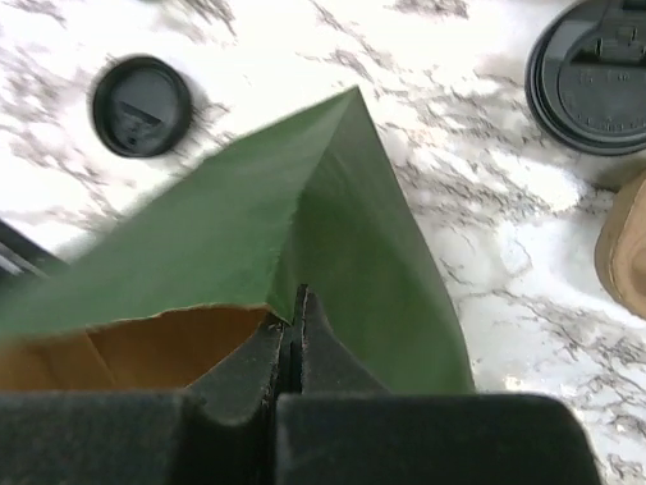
**Question:** The loose black lid at (140, 106) is how far from the camera?
**Answer:** I'd say 45.5 centimeters.

**Question:** I want to know how far the loose black lid at (140, 106) is from point (392, 49).
**Answer:** Best guess: 23.2 centimeters.

**Question:** How much farther from the camera is point (91, 155) than point (485, 302)?
**Answer:** 9.6 centimeters, approximately.

**Question:** From the camera, how far is point (609, 237)?
**Answer:** The camera is 31.8 centimeters from point (609, 237).

**Question:** Estimate the camera's range to point (76, 67).
**Answer:** Maybe 50.1 centimeters.

**Question:** How far into the scene is point (392, 49), counting from the camera?
**Answer:** Roughly 41.2 centimeters from the viewpoint.

**Question:** How far away from the viewer does point (586, 265) sit?
**Answer:** Approximately 38.5 centimeters.

